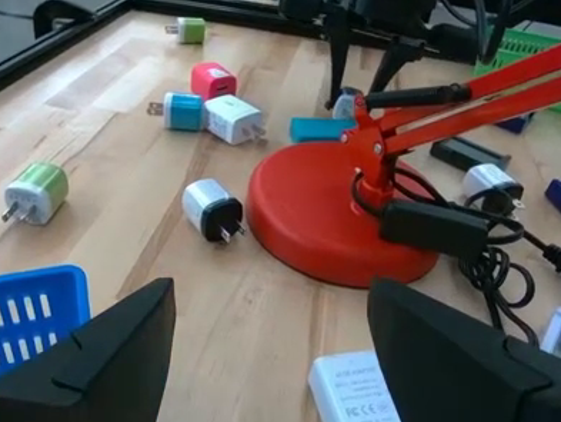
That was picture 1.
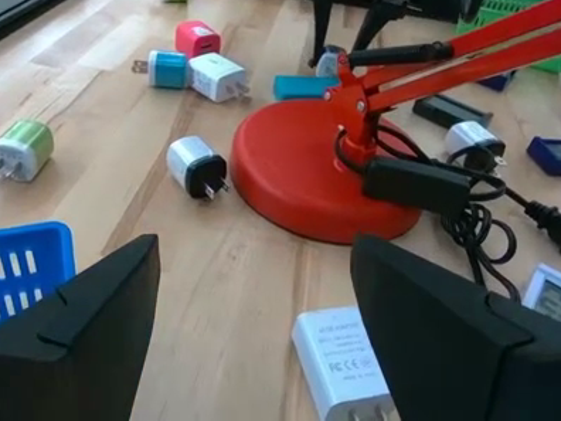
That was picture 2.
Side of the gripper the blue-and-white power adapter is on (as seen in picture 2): left
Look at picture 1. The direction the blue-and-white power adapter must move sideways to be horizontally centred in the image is right.
